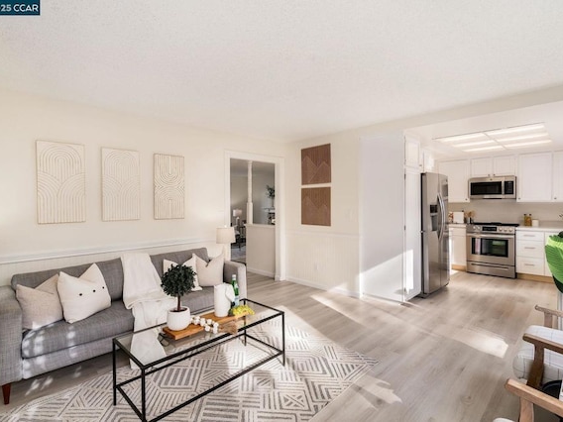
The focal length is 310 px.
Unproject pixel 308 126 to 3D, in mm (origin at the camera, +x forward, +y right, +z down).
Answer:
(4446, 408, -1238)

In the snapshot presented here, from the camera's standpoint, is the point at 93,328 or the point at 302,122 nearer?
the point at 93,328

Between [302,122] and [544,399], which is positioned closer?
[544,399]

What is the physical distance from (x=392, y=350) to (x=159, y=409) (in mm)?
2068

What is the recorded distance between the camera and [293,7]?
1778 mm

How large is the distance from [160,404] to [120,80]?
2717 millimetres

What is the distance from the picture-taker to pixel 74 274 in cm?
313

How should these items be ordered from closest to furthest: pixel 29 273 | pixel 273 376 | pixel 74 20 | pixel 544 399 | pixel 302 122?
pixel 544 399 → pixel 74 20 → pixel 273 376 → pixel 29 273 → pixel 302 122

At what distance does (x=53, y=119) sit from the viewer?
3335mm

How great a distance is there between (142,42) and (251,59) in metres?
0.77

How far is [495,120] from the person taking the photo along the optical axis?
349cm

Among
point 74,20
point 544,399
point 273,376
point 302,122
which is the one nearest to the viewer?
point 544,399

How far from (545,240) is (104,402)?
667 cm

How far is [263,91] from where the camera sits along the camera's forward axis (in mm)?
3106

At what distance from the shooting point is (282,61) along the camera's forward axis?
245 cm

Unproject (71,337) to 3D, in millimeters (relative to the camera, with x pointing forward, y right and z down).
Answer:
(2582, -1706, 1033)

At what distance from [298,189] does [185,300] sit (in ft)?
9.56

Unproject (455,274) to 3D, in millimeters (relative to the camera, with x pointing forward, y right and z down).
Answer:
(5847, 3428, 1256)

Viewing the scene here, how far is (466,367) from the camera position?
259 cm

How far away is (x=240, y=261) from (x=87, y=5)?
6192 millimetres

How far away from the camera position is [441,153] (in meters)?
5.73

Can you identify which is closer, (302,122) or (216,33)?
(216,33)

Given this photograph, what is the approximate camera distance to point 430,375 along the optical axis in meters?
2.47
